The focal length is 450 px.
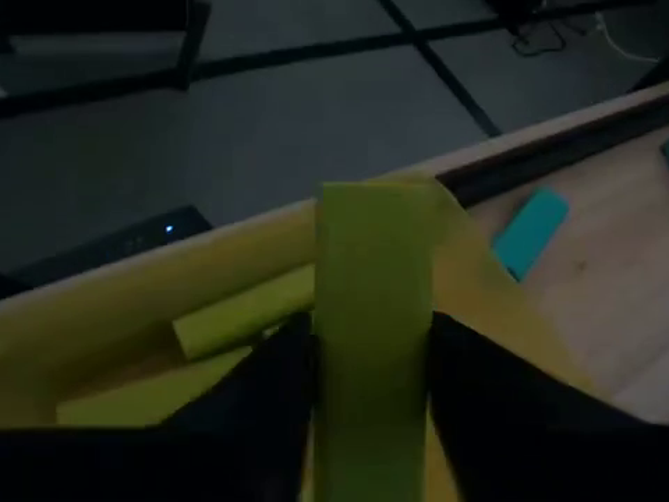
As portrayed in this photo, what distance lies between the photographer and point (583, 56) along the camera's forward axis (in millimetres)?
2112

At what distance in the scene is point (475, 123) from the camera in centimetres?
167.7

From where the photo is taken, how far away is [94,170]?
1188 millimetres

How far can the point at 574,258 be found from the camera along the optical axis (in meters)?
0.285

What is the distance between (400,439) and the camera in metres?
0.096

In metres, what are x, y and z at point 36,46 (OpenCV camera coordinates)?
(-0.885, -0.607, 1.318)

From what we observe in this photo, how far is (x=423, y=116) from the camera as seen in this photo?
1619mm

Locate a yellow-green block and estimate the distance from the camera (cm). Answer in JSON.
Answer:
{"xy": [374, 335], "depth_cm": 9.6}

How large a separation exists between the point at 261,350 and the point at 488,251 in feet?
0.412

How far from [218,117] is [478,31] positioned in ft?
4.250

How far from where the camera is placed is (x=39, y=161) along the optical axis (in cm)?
116.4

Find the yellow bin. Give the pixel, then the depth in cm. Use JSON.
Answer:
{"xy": [3, 377], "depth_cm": 12.9}

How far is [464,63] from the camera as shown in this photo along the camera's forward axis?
72.96 inches

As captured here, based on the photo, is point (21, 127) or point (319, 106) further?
point (319, 106)

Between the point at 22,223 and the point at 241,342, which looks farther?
the point at 22,223

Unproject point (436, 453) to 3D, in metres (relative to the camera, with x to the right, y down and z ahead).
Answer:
(0.044, 0.088, 0.195)

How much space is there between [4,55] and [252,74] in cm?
72.6

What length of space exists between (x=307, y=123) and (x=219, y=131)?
0.933 ft

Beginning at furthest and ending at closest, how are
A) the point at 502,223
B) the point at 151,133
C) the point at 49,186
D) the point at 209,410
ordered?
the point at 151,133 > the point at 49,186 > the point at 502,223 > the point at 209,410
